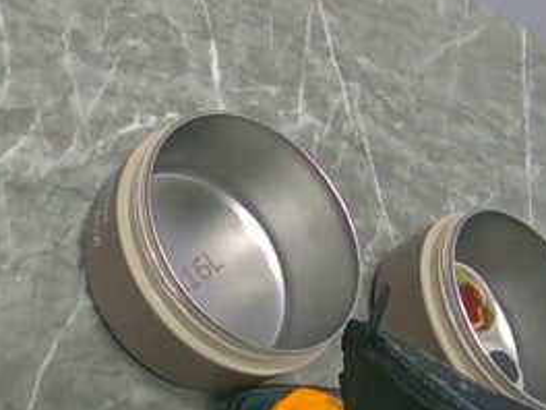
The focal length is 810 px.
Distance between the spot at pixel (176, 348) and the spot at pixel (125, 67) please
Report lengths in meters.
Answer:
0.164 m
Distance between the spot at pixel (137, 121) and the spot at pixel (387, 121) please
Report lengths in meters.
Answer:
0.192 m
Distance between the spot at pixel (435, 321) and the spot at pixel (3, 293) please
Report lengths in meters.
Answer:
0.205 m
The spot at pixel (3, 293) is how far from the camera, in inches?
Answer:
12.2 in
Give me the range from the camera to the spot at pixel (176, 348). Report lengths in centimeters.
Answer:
30.9 cm
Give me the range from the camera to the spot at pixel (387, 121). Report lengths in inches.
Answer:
20.9 in
